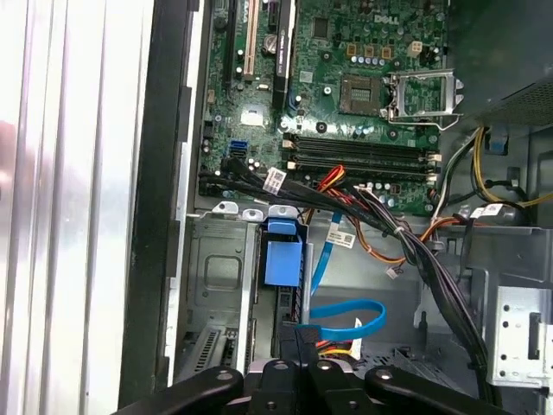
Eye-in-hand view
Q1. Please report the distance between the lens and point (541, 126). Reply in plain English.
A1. Point (541, 126) appears at a camera distance of 0.338 metres.

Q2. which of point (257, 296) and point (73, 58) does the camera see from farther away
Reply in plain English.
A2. Of the two, point (257, 296) and point (73, 58), the farther is point (73, 58).

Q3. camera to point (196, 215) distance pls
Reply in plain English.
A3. From where the picture was taken, point (196, 215) is about 0.209 metres away.

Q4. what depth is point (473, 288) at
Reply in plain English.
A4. The distance from the camera to point (473, 288) is 0.352 metres.

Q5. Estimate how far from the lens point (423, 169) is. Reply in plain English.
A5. The range from the camera to point (423, 169) is 0.345 metres.

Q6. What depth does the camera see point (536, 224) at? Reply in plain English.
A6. The range from the camera to point (536, 224) is 0.353 metres.

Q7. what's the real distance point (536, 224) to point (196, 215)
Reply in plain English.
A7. A string stretched from point (536, 224) to point (196, 215) would measure 0.351 metres.

